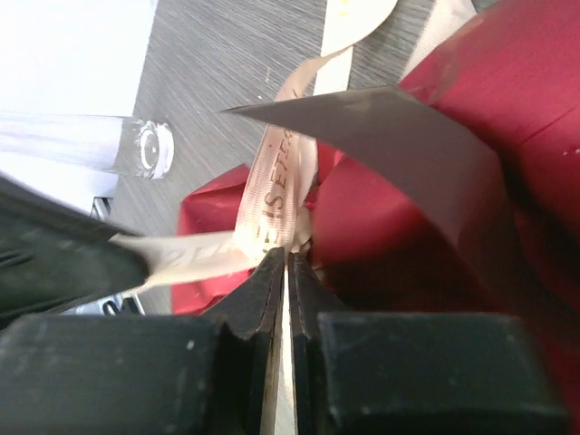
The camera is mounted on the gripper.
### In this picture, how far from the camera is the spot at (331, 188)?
Approximately 4.9 in.

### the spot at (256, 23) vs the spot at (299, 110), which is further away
It's the spot at (256, 23).

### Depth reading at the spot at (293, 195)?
The camera is 5.5 in from the spot at (293, 195).

